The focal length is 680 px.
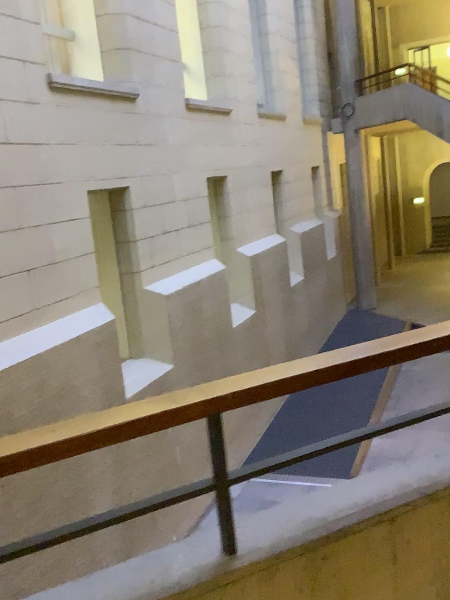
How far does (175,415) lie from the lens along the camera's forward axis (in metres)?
1.64

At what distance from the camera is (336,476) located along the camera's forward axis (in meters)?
2.06

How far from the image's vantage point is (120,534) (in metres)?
1.75

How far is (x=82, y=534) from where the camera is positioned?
5.34 feet

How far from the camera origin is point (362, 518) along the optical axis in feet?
6.32

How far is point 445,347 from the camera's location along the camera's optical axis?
2.02 m

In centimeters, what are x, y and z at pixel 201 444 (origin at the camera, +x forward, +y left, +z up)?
(173, 6, -36)

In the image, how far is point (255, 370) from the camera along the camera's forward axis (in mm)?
1835

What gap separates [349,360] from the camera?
1.89 m

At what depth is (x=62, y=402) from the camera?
1641mm

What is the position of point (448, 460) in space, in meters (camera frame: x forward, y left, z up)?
(2.18, -0.70, -0.50)

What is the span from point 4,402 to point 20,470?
0.17 meters

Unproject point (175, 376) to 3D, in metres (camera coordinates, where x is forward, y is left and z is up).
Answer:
(1.83, 0.13, -0.21)

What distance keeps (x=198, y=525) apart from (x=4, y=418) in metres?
0.62
